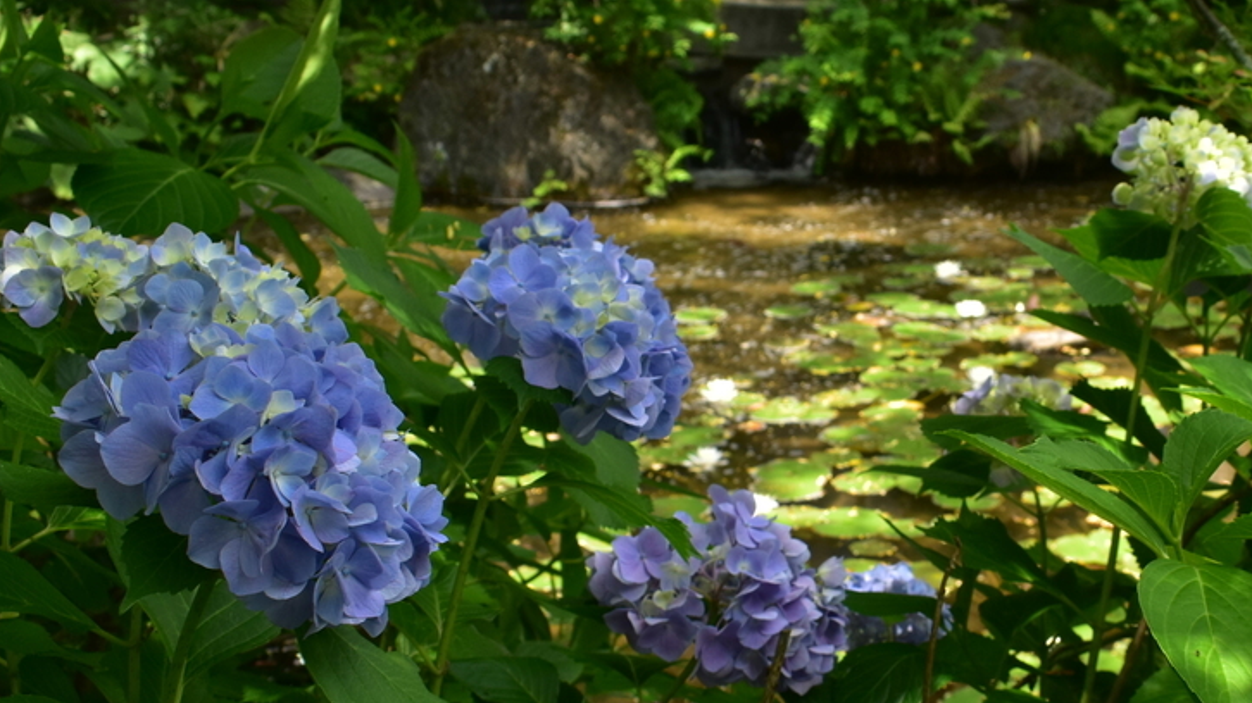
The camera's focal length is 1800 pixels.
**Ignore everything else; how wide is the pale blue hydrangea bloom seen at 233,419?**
The pale blue hydrangea bloom seen at 233,419 is approximately 5.5 in in width.

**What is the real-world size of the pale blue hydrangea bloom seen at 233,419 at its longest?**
The true length of the pale blue hydrangea bloom seen at 233,419, not its pixel size, is 9.6 in.

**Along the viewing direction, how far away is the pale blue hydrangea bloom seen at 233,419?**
The camera is separated from the pale blue hydrangea bloom seen at 233,419 by 32.3 in.

